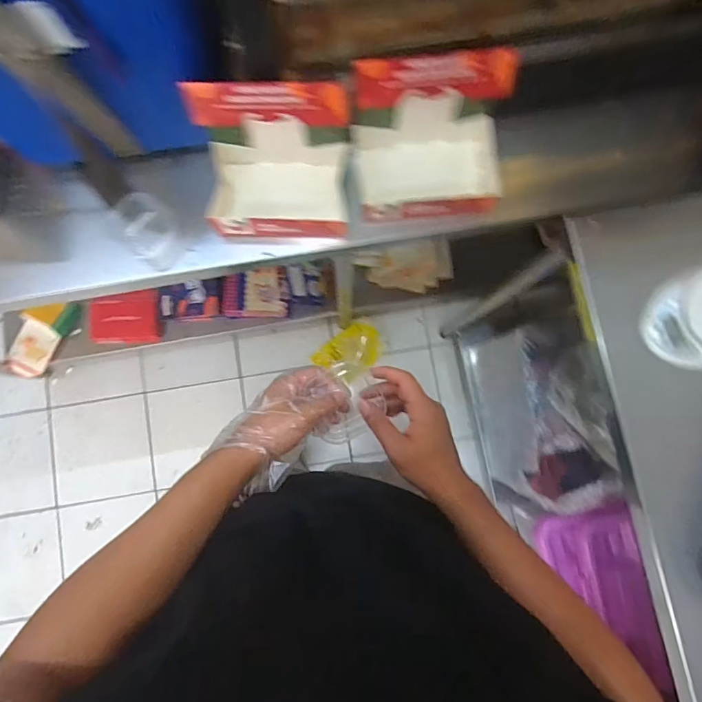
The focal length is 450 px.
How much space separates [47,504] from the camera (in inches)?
53.03

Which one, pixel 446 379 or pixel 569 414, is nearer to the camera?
pixel 569 414

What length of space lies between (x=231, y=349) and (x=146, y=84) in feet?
3.269

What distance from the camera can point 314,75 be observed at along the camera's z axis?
0.500 metres

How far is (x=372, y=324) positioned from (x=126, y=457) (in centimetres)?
85.4

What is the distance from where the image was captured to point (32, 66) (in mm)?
411

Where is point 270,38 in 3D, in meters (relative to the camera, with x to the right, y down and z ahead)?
(-0.081, -0.315, 0.458)

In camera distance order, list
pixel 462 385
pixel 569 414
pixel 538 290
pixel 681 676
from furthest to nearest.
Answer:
1. pixel 462 385
2. pixel 538 290
3. pixel 569 414
4. pixel 681 676

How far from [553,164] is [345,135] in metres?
0.374

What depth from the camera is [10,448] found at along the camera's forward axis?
1.376 metres

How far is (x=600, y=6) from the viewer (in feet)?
1.649

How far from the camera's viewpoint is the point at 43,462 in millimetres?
1371

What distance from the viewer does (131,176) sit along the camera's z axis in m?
0.565

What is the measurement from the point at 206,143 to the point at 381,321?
924mm

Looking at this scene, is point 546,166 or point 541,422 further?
point 541,422

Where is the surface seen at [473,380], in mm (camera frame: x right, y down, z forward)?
(351, 84, 1305)

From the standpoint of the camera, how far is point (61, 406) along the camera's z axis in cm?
136.4

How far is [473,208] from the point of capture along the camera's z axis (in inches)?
23.53

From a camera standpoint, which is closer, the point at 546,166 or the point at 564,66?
the point at 564,66

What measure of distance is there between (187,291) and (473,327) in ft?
2.592

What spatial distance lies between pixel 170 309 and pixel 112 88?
792 mm

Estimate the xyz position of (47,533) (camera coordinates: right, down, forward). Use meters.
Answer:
(-0.890, 0.534, 1.333)

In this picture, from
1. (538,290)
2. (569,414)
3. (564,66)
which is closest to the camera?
(564,66)
